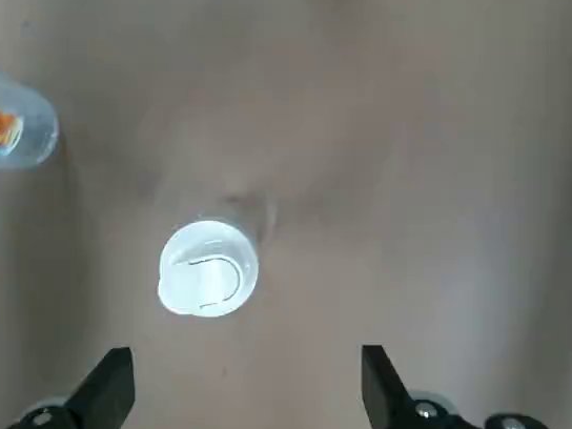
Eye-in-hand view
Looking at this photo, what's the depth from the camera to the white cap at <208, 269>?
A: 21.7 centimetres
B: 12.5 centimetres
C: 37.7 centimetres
A
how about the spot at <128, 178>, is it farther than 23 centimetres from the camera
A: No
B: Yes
B
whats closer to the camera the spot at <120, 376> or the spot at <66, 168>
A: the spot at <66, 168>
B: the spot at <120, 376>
B
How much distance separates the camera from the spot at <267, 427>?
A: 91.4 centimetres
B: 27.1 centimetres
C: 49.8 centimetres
C
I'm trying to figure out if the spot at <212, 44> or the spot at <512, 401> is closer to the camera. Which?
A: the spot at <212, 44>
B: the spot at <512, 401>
A
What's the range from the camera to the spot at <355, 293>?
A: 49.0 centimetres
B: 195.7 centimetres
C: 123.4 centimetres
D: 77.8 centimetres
A
